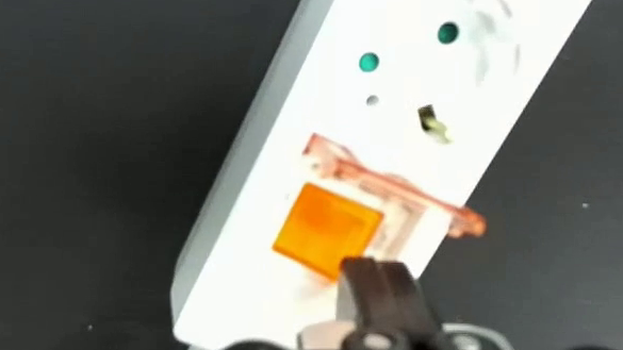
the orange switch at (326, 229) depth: 18.3 centimetres
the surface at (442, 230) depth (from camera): 18.4 centimetres
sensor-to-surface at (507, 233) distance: 23.3 centimetres
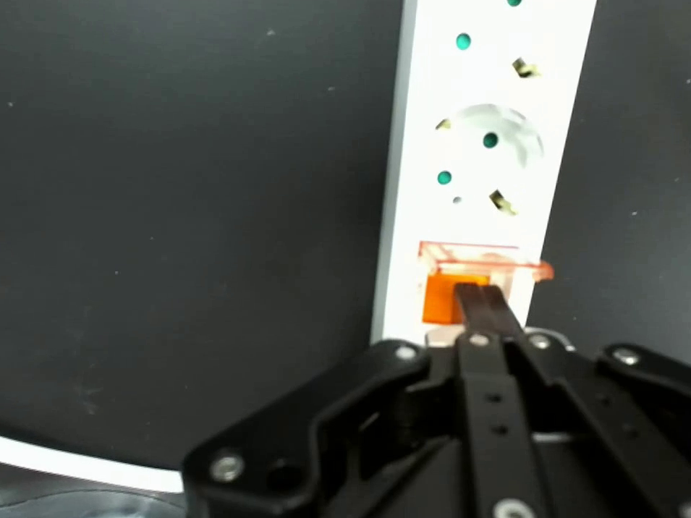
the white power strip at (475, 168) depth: 17.1 centimetres
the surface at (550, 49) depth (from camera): 15.4 centimetres
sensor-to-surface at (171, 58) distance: 18.0 centimetres
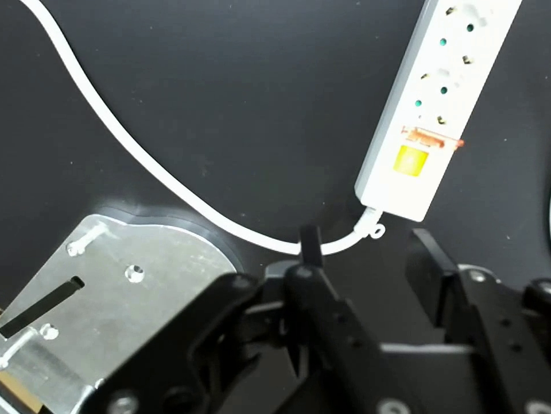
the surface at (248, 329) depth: 11.6 centimetres
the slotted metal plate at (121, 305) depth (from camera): 36.4 centimetres
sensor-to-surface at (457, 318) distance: 12.1 centimetres
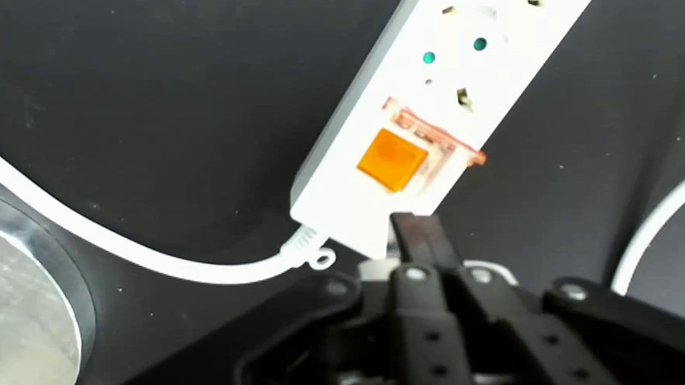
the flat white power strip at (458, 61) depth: 21.2 centimetres
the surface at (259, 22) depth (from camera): 23.1 centimetres
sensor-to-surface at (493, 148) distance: 25.5 centimetres
